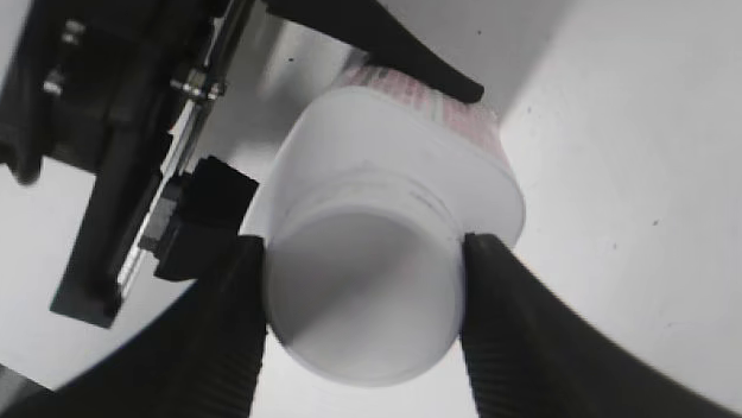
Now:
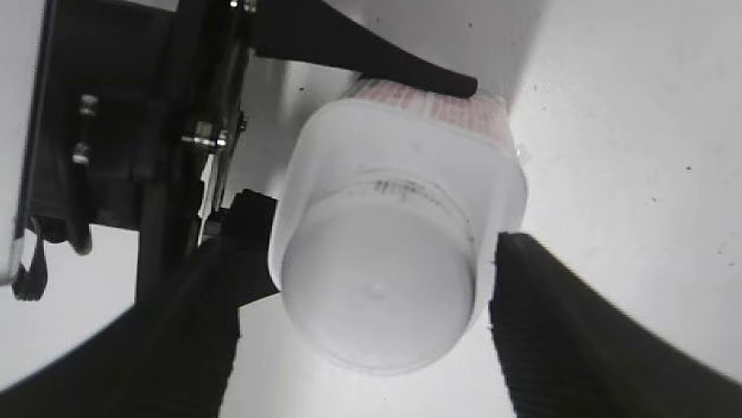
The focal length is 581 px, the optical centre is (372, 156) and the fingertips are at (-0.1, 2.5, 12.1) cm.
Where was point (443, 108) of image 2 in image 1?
[452, 116]
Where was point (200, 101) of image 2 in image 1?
[195, 50]
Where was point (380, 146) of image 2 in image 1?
[387, 145]
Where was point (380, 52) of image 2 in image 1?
[398, 39]
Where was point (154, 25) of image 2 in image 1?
out of view
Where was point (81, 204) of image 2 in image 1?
[39, 134]
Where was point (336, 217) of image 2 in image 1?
[334, 215]
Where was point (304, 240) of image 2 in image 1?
[294, 233]
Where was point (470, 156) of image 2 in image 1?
[477, 173]
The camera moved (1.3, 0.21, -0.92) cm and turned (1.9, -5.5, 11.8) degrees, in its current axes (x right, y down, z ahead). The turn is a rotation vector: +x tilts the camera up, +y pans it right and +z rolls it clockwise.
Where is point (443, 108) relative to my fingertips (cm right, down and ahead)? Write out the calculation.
In image 1: (452, 116)
Lens distortion: small
Without the rotation = (452, 116) rotated by (-1.9, 5.5, -11.8) degrees = (501, 113)
Shift in x = 501 − 443 = 58 px
Pixels from centre = 501 − 372 = 129 px
Depth = (focal length × move right − pixels from centre × move ahead) ÷ shift = (581 × 1.3 − 129 × (-0.92)) ÷ 58 = (755.3 − (-118.68)) ÷ 58 = 873.98 ÷ 58 = 15.1 cm
Right of the camera = (x − centre x) × depth ÷ focal length = (443 − 372) × 15.1 ÷ 581 = 1.8 cm
Down from the camera = (y − centre y) × depth ÷ focal length = (108 − 156) × 15.1 ÷ 581 = -1.2 cm
Offset = (right, down, depth) − fingertips = (1.8, -1.2, 15.1) − (-0.1, 2.5, 12.1) = (1.9, -3.7, 3.0) cm
Is that point where the fingertips would close? no
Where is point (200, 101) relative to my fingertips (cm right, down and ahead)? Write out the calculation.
In image 1: (195, 50)
Lens distortion: small
Without the rotation = (195, 50) rotated by (-1.9, 5.5, -11.8) degrees = (239, 104)
Shift in x = 239 − 200 = 39 px
Pixels from centre = 239 − 372 = -133 px
Depth = (focal length × move right − pixels from centre × move ahead) ÷ shift = (581 × 1.3 − (-133) × (-0.92)) ÷ 39 = (755.3 − 122.36) ÷ 39 = 632.94 ÷ 39 = 16.2 cm
Right of the camera = (x − centre x) × depth ÷ focal length = (200 − 372) × 16.2 ÷ 581 = -4.8 cm
Down from the camera = (y − centre y) × depth ÷ focal length = (101 − 156) × 16.2 ÷ 581 = -1.5 cm
Offset = (right, down, depth) − fingertips = (-4.8, -1.5, 16.2) − (-0.1, 2.5, 12.1) = (-4.7, -4.0, 4.1) cm
Is that point where the fingertips would close? no
